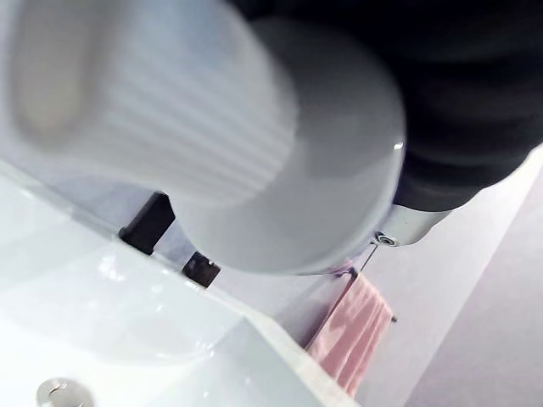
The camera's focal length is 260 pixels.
Operator: Is the distance from the camera to the point at column 260, row 181 greater than the distance to the point at column 62, row 258? Answer yes or no.
Robot: no
Operator: Guess how far the point at column 186, row 92 is from the lens. Answer in centimeters.
Robot: 4.5 cm
Operator: When you look at this picture and think about how far things are from the camera, which would you say is nearer, the point at column 151, row 164 or the point at column 279, row 208?
Robot: the point at column 151, row 164
Operator: Let me know the depth of the point at column 199, row 316. Answer in centimeters.
Robot: 34.3 cm
Operator: i need the depth for the point at column 316, row 87
Answer in centimeters.
Robot: 6.2 cm
Operator: How distant is the point at column 151, row 164 from the point at column 186, row 92 (centimeters)?
Robot: 2.3 cm
